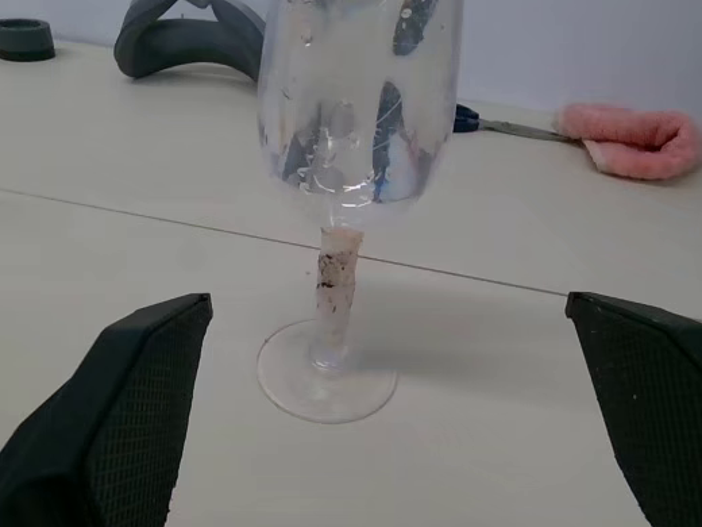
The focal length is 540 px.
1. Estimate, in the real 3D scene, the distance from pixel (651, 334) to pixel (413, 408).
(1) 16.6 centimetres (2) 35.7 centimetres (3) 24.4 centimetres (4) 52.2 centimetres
(1)
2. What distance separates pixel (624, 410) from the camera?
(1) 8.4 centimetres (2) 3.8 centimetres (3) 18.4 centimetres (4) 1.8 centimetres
(1)
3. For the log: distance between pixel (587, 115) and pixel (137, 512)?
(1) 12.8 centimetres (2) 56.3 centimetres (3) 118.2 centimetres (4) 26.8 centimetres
(2)
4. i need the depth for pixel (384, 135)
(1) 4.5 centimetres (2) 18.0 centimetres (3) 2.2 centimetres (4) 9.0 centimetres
(2)
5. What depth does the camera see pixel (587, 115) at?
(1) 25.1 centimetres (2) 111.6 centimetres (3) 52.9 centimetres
(3)
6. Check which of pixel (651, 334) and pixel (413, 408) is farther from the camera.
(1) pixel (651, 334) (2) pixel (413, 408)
(2)
